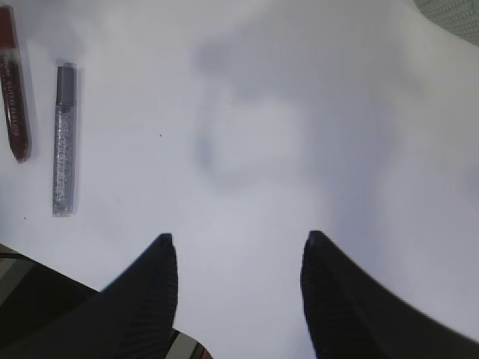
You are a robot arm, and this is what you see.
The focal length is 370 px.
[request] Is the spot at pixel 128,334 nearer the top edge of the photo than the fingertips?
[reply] No.
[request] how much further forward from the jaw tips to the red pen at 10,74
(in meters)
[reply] Approx. 0.218 m.
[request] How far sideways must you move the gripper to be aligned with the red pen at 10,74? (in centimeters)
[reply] 18.5 cm left.
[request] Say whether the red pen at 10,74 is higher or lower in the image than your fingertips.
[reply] Higher.
